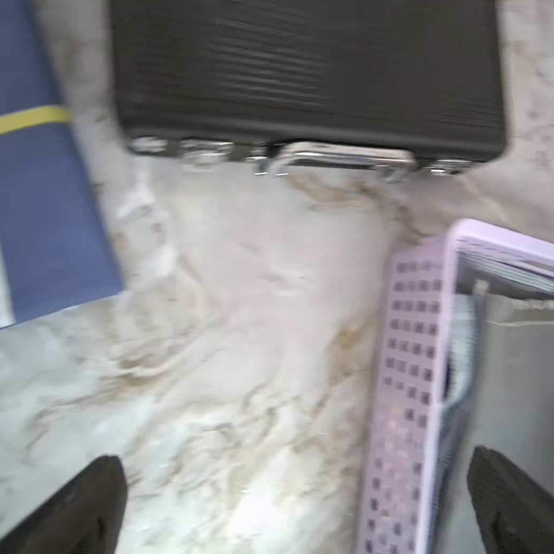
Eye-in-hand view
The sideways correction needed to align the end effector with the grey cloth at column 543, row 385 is 20 cm to the right.
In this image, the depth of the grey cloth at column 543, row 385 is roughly 29 cm.
